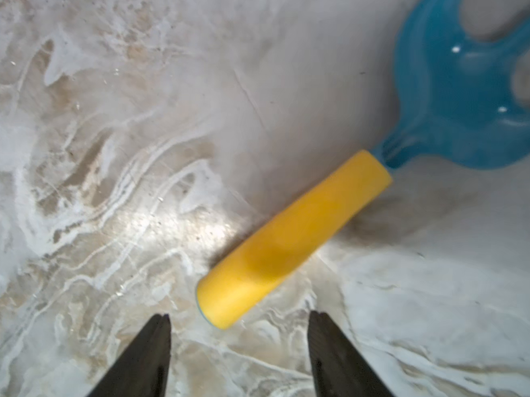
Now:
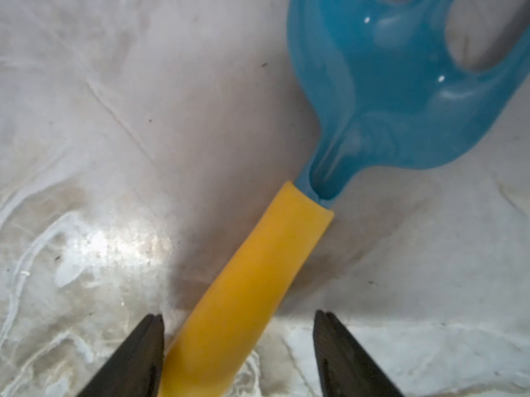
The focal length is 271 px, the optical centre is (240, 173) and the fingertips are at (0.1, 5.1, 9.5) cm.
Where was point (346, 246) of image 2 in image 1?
[403, 219]
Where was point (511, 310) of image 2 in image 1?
out of view
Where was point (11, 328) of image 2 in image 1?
[141, 238]
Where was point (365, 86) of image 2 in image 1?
[440, 98]
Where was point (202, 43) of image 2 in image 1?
[319, 53]
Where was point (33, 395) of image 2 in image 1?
[143, 292]
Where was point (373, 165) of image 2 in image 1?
[434, 155]
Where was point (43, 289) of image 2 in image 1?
[169, 212]
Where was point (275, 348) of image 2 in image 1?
[331, 293]
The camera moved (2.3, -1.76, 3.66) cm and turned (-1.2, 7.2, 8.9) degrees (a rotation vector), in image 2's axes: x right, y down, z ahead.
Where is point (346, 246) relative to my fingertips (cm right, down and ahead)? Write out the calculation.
Same point in image 1: (403, 219)
Lens distortion: small
Corrected for the turn = (403, 219) rotated by (1.2, -7.2, -8.9) degrees = (364, 189)
Parallax in y = 189 - 246 = -57 px
Pixels from centre = 189 - 173 = 16 px
Depth = (focal length * move down - pixels from centre * move ahead) / parallax = (271 * (-1.76) - 16 * 3.66) / (-57) = (-476.96 - 58.56) / (-57) = -535.52 / (-57) = 9.4 cm
Right of the camera = (x - centre x) * depth / focal length = (346 - 240) * 9.4 / 271 = 3.7 cm
Down from the camera = (y - centre y) * depth / focal length = (246 - 173) * 9.4 / 271 = 2.5 cm
Offset = (right, down, depth) - fingertips = (3.7, 2.5, 9.4) - (0.1, 5.1, 9.5) = (3.6, -2.6, -0.1) cm
Between the fingers? no
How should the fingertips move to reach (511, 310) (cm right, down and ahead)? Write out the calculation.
Same point in image 1: out of view, so can't triangulate
Depth: about 10.5 cm
Right of the camera: about 10.5 cm
Down from the camera: about 5.0 cm
Offset = (right, down, depth) - fingertips = (10.5, 5.0, 10.5) - (0.1, 5.1, 9.5) = (10.4, -0.1, 1.0) cm
Between the fingers? no
